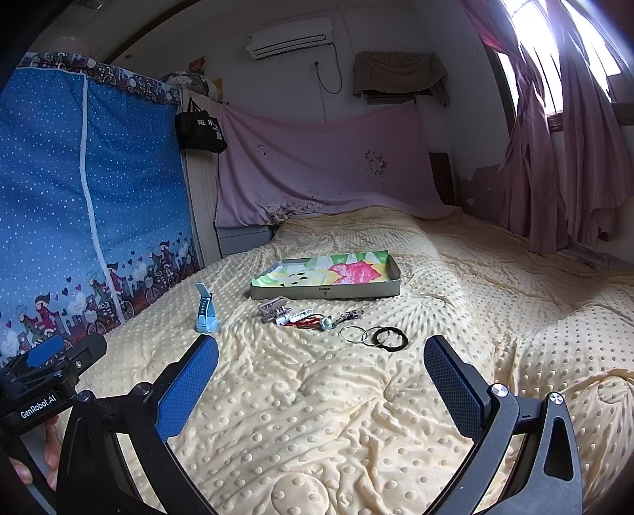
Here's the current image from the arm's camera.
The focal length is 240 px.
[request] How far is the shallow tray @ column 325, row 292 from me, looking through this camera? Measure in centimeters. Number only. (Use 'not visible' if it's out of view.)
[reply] 51.6
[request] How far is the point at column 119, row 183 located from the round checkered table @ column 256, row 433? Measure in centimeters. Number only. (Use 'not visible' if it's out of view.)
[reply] not visible
